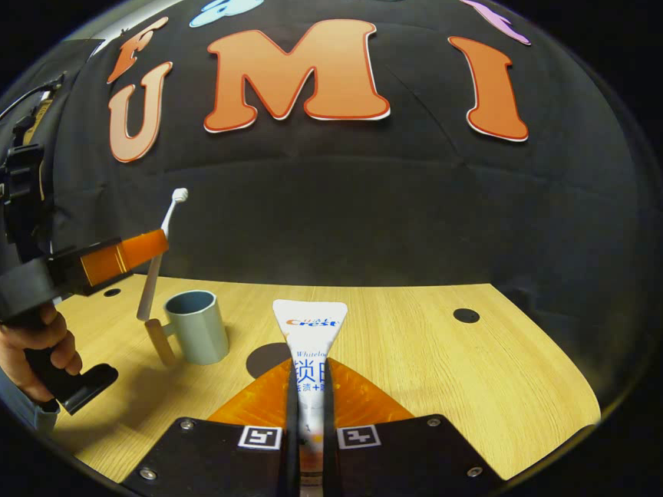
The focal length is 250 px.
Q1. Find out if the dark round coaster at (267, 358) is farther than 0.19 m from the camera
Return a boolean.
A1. True

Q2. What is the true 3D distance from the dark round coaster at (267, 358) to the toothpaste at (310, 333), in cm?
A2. Around 19.5 cm

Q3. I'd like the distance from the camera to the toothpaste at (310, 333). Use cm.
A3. Around 14.9 cm

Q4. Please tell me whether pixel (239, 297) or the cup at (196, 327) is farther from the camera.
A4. Pixel (239, 297)

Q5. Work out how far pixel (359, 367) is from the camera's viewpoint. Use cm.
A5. Around 28.2 cm

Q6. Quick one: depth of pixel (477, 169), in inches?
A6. Around 14.6 in

